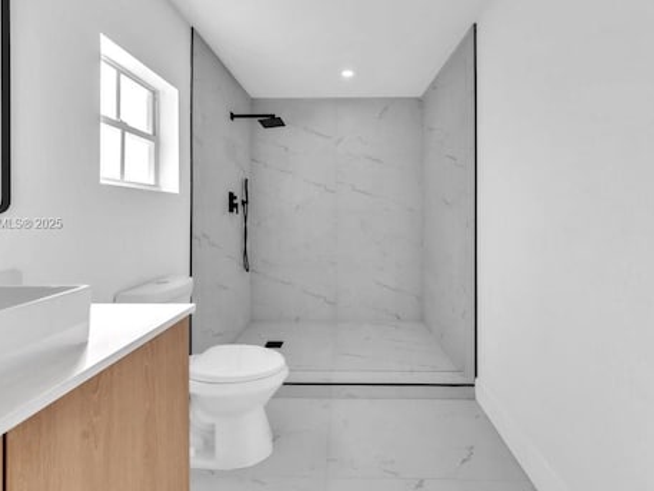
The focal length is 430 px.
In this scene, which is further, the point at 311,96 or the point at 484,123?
the point at 311,96

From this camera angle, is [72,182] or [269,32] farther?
[269,32]

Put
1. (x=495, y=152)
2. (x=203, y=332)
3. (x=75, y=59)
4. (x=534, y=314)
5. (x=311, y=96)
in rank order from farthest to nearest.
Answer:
(x=311, y=96)
(x=203, y=332)
(x=495, y=152)
(x=534, y=314)
(x=75, y=59)

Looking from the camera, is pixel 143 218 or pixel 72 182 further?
pixel 143 218

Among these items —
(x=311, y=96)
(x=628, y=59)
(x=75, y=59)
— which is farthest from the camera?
(x=311, y=96)

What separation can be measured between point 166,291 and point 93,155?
0.65 metres

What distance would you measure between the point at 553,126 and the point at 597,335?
0.78 m

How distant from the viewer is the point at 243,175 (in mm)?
3945

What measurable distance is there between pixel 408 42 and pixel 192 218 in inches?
71.2

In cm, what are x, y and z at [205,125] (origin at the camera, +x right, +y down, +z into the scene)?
(-82, -82, 289)

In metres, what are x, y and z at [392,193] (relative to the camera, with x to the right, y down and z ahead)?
(0.65, -0.51, 4.20)

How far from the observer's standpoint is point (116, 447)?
0.91 m

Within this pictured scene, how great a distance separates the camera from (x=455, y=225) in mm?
3010

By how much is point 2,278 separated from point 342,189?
10.6 ft

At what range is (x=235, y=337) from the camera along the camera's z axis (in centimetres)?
365

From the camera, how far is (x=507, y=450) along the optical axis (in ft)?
6.76

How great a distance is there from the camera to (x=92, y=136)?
1.64 metres

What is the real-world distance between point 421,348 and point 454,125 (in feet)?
5.63

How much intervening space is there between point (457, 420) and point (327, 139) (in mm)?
2775

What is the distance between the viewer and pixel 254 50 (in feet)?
9.63

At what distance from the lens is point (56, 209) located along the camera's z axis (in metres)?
1.44

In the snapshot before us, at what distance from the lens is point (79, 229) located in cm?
157

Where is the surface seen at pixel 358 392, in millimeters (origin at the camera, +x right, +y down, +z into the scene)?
(192, 888, 2653)
